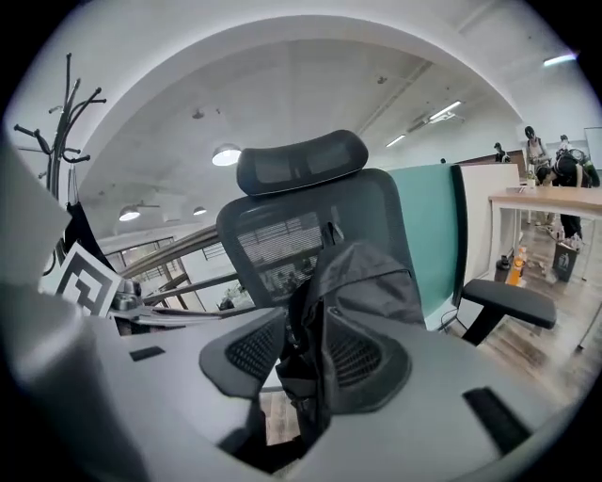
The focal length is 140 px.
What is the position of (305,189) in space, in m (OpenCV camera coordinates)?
(0.001, -0.133, 0.369)

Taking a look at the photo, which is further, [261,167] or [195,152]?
[195,152]

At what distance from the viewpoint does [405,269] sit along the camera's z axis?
8.71 inches

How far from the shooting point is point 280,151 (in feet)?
1.192

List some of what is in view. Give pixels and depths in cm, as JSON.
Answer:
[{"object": "bag", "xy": [367, 279], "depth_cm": 24.3}]

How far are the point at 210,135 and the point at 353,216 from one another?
375.6 cm

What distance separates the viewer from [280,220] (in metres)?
0.344

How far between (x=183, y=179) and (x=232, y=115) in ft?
8.089

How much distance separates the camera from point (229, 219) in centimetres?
32.5

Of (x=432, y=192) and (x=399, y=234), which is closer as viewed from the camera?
(x=399, y=234)

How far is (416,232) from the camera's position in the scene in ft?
1.640

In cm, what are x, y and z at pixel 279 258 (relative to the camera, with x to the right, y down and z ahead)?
(-5.8, 4.5, 32.8)

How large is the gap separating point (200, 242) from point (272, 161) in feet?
1.486

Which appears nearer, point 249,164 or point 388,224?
point 249,164

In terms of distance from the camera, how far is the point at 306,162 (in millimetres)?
367

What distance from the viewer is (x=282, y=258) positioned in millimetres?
329

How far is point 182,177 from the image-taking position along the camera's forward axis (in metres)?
3.164

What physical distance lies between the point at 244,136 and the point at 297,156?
12.433 feet
